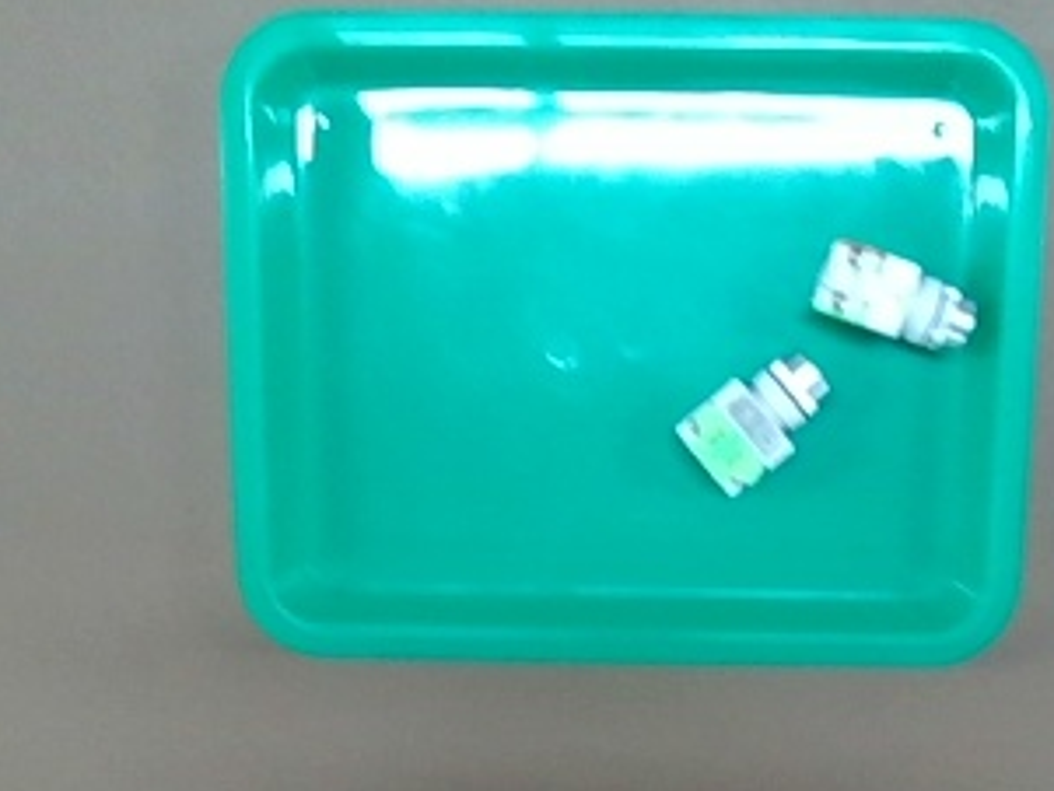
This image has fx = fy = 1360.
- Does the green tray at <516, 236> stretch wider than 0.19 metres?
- yes
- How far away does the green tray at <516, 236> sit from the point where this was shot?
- It's about 57.7 centimetres away.
